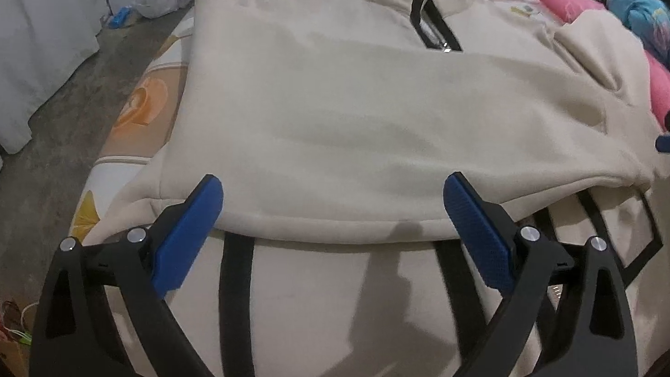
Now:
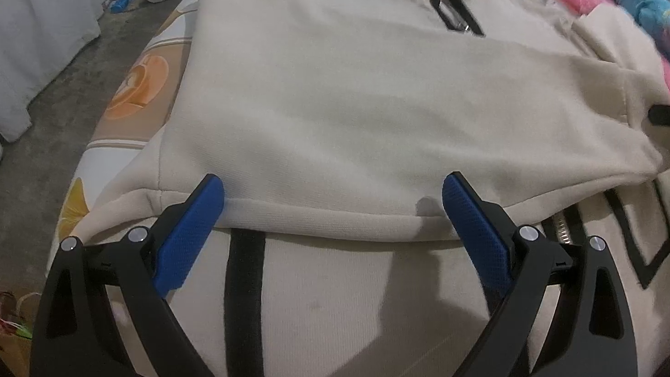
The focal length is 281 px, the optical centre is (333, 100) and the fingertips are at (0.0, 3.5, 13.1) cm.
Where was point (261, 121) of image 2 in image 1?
[250, 138]
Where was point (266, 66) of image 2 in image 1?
[254, 89]
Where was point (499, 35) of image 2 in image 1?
[478, 49]
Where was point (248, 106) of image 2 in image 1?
[239, 126]
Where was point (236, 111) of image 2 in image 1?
[228, 131]
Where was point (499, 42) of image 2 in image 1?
[477, 57]
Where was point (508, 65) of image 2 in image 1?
[481, 80]
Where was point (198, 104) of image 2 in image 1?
[196, 123]
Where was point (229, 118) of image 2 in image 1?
[221, 136]
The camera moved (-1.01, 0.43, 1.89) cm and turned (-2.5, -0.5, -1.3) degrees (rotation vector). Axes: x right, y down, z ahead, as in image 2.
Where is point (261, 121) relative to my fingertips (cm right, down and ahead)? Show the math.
Match in image 1: (250, 138)
Lens distortion: small
Corrected for the turn = (250, 138) rotated by (2.5, 0.5, 1.3) degrees = (252, 124)
Shift in x = 252 - 261 = -9 px, too small to triangulate
Depth by eye ≈ 14.1 cm
Right of the camera = (x - centre x) · depth / focal length = (261 - 333) · 14.1 / 281 = -3.6 cm
Down from the camera = (y - centre y) · depth / focal length = (121 - 100) · 14.1 / 281 = 1.1 cm
Offset = (right, down, depth) - fingertips = (-3.6, 1.1, 14.1) - (0.0, 3.5, 13.1) = (-3.6, -2.4, 1.0) cm
Between the fingers? no
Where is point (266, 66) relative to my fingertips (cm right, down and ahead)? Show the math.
Match in image 1: (254, 89)
Lens distortion: small
Corrected for the turn = (254, 89) rotated by (2.5, 0.5, 1.3) degrees = (257, 75)
Shift in x = 257 - 266 = -9 px, too small to triangulate
Depth by eye ≈ 17.4 cm
Right of the camera ≈ -4.3 cm
Down from the camera ≈ -2.2 cm
Offset = (right, down, depth) - fingertips = (-4.3, -2.2, 17.4) - (0.0, 3.5, 13.1) = (-4.3, -5.7, 4.3) cm
Between the fingers? no
